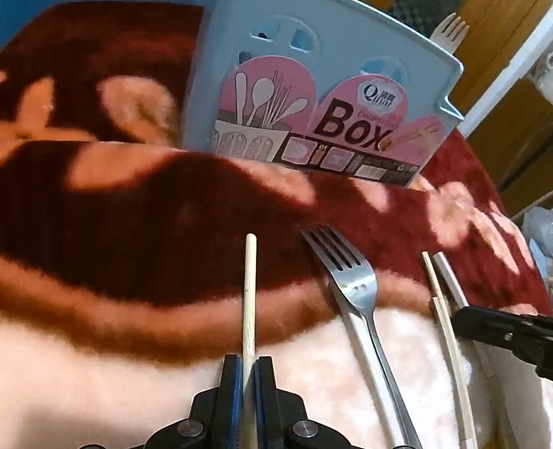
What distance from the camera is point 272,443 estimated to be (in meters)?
0.068

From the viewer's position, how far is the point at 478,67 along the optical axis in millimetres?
1131

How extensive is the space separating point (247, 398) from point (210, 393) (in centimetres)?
2.1

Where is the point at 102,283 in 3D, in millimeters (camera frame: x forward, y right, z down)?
(114, -69, 22)

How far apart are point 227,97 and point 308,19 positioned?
5.9cm

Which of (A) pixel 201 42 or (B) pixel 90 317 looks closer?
(B) pixel 90 317

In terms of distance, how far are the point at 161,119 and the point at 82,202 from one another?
95 mm

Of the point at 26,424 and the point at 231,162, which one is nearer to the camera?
the point at 26,424

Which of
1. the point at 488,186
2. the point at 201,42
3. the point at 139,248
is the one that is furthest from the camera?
the point at 488,186

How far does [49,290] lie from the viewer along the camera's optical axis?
0.338 feet

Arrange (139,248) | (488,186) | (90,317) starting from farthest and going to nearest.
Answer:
(488,186) → (139,248) → (90,317)

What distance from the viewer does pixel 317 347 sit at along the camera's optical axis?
5.24 inches

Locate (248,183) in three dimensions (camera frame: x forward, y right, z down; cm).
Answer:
(17.3, -1.5, -2.3)

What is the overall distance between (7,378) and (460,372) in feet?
0.731

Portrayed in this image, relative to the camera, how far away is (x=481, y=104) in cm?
122.3

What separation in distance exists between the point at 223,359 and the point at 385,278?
0.101m

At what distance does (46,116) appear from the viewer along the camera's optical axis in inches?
6.65

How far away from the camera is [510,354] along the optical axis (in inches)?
6.02

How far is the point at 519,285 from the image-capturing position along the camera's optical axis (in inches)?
9.56

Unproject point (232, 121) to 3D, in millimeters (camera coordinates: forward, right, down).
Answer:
(172, -23, -58)

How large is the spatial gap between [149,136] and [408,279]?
184 millimetres

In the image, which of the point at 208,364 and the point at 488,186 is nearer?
the point at 208,364

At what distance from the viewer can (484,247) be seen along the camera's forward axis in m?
0.247
